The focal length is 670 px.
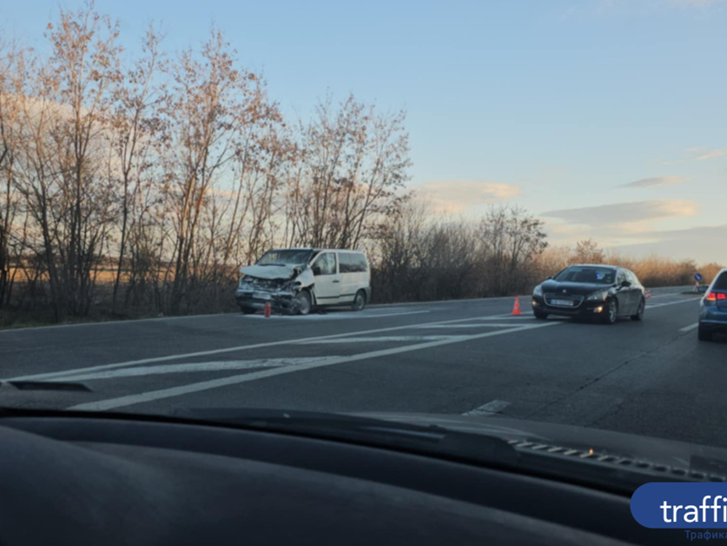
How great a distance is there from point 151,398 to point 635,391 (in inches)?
208

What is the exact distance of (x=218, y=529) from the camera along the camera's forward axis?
1.50 m

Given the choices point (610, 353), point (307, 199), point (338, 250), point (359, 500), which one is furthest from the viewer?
point (307, 199)

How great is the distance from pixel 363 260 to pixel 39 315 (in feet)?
32.5

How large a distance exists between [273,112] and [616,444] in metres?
24.3

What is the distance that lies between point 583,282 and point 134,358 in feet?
39.6

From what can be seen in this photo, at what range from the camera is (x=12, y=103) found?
1903 centimetres

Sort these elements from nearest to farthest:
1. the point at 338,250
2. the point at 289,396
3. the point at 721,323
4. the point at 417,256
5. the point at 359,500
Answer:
the point at 359,500
the point at 289,396
the point at 721,323
the point at 338,250
the point at 417,256

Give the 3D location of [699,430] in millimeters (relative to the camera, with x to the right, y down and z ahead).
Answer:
(2871, 1347, 5768)

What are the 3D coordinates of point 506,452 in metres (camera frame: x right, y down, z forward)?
(0.44, 0.55, 2.07)

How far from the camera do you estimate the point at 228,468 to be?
75.2 inches

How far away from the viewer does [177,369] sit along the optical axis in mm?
7642

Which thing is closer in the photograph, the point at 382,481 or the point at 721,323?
the point at 382,481

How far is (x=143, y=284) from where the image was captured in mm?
23485

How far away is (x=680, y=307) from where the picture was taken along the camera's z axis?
26101 millimetres

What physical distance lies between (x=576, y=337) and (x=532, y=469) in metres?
11.6

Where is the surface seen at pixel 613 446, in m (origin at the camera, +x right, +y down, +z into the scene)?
(0.96, 0.67, 2.59)

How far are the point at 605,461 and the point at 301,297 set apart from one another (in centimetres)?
1651

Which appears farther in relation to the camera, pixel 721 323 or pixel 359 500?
pixel 721 323

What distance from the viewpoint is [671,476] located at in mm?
2019

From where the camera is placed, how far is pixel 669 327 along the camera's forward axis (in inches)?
641

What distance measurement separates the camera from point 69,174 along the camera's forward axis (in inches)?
780

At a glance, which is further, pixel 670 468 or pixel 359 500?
pixel 670 468
